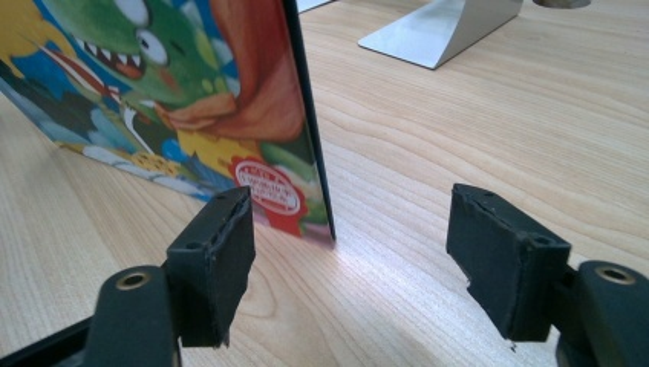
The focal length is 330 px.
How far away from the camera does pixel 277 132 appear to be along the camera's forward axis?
4.61 inches

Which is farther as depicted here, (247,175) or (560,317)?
(247,175)

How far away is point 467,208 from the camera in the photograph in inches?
3.31

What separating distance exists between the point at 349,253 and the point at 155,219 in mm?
105

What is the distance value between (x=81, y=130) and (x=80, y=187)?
0.113 feet

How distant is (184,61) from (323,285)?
102 mm

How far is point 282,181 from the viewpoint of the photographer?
0.445 feet

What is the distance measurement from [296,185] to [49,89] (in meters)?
0.151

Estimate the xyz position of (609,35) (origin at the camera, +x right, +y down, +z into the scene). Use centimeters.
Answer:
(23.0, -11.8, 26.6)

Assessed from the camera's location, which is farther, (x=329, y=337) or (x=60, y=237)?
(x=60, y=237)

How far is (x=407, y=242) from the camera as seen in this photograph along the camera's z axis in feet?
0.499

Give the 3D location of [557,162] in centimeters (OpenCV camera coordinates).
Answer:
(12.5, -1.1, 17.6)

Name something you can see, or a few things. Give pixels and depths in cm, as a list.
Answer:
- cover (190,98): 12.7 cm

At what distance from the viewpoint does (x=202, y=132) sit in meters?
0.139

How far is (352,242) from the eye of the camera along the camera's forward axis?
15.5 centimetres

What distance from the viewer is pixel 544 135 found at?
192 millimetres

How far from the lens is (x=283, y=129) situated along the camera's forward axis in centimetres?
11.5

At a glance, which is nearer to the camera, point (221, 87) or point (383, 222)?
point (221, 87)
